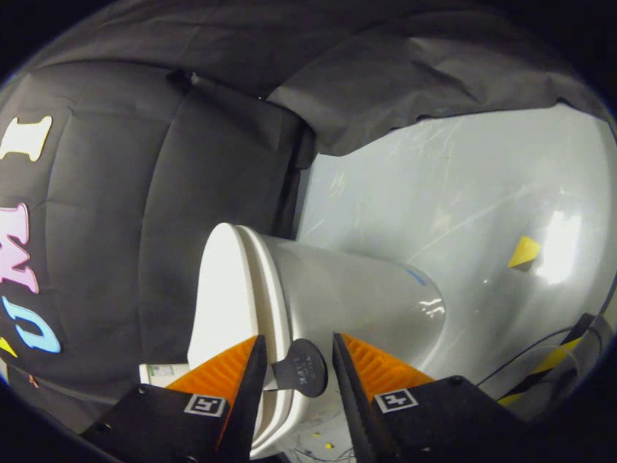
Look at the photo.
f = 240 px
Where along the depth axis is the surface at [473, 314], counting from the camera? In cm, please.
30
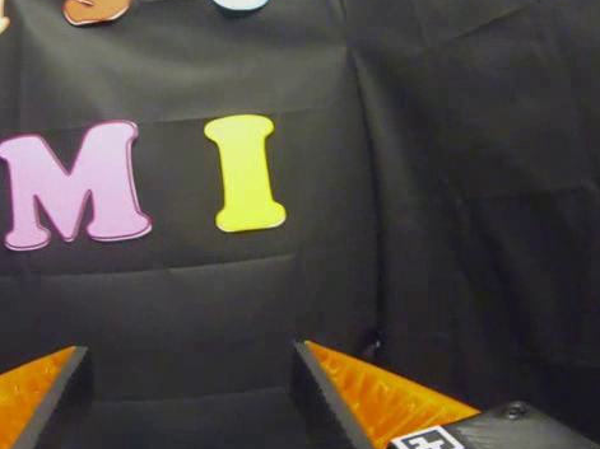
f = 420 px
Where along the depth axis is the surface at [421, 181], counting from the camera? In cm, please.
100
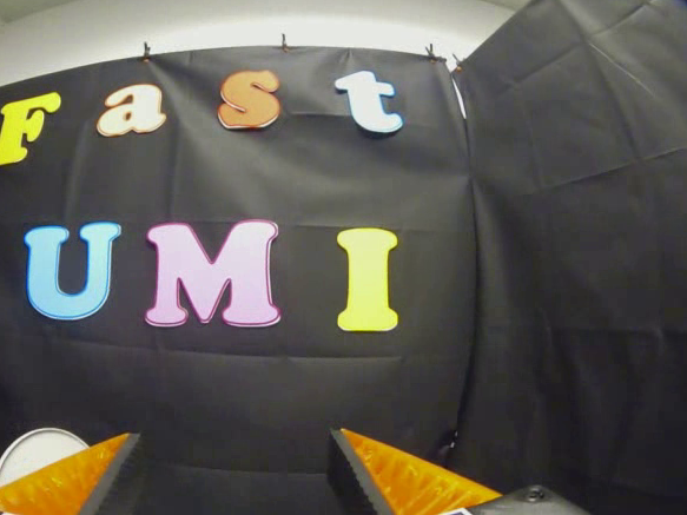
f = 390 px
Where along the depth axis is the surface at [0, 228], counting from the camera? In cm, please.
86
